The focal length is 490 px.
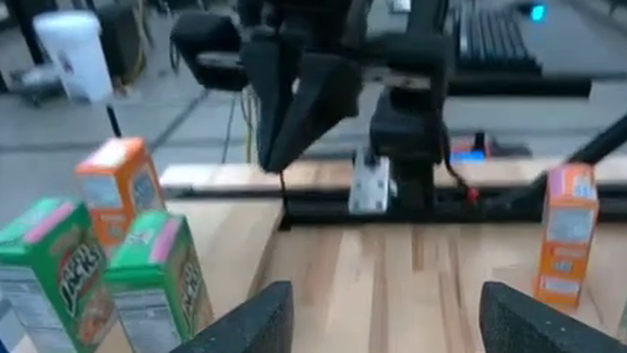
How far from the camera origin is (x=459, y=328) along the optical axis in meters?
0.460

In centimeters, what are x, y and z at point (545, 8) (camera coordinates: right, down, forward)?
(63.8, -46.0, 134.3)

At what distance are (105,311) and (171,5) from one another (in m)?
5.195

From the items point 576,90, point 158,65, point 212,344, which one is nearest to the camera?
point 212,344

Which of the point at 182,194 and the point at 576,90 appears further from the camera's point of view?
the point at 576,90

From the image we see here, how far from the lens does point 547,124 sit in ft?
9.472

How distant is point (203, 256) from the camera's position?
537 mm

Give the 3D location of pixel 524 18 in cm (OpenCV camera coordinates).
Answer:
(54.0, -40.1, 125.2)

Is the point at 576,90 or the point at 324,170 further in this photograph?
the point at 576,90

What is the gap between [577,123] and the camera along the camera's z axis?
2885 millimetres

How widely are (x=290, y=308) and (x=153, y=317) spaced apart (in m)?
0.278

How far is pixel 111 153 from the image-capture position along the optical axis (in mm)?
493

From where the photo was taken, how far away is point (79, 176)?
0.472 metres

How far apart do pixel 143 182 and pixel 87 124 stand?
3374 millimetres

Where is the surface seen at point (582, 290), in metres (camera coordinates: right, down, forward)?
(0.280, 0.118, 0.485)

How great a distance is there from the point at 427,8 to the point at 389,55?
235mm

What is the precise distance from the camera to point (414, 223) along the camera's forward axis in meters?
0.625

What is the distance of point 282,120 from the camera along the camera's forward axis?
31.7 centimetres

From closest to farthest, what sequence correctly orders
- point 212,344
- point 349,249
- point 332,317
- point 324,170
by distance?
point 212,344
point 332,317
point 349,249
point 324,170

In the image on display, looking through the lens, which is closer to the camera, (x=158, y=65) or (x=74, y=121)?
(x=74, y=121)

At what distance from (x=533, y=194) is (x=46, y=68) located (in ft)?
14.098

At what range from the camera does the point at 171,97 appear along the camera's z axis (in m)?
3.877

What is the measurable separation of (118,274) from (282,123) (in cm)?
14.7
